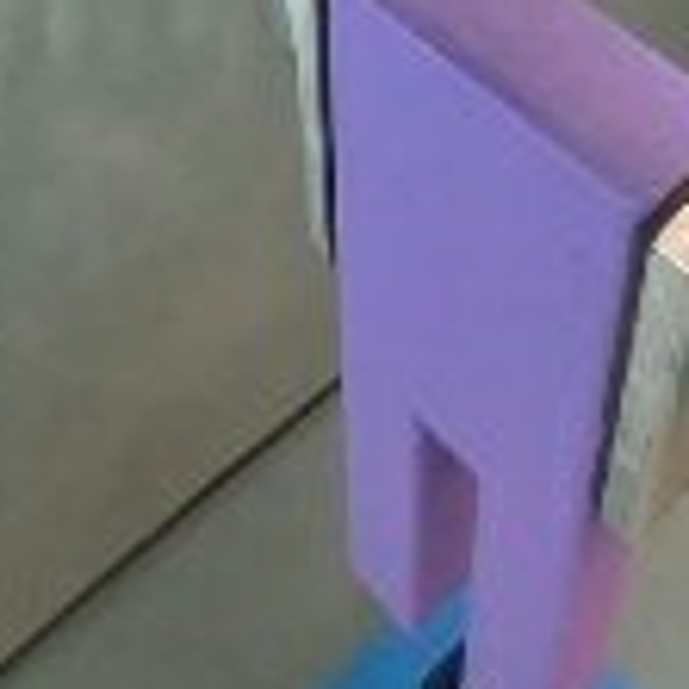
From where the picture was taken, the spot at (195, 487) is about 46.4 cm away.
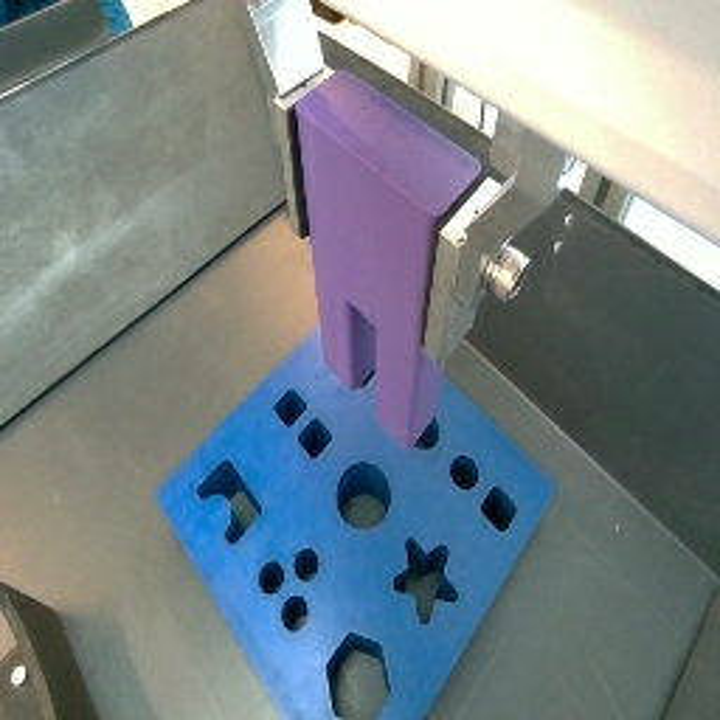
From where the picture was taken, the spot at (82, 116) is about 47.1 cm away.
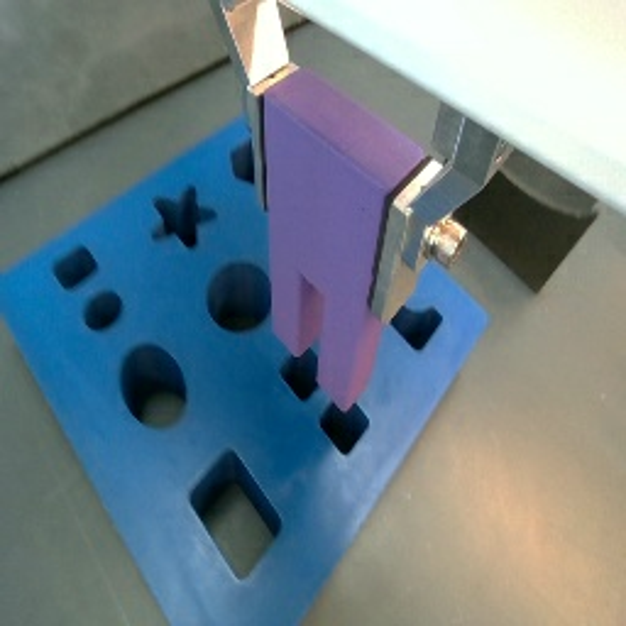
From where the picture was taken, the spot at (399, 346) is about 24.0 cm away.
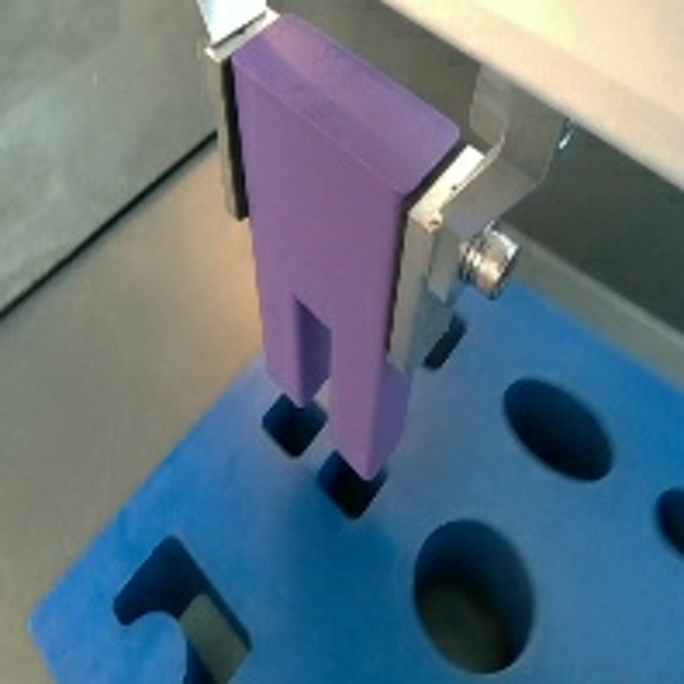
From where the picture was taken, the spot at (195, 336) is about 32.1 cm away.
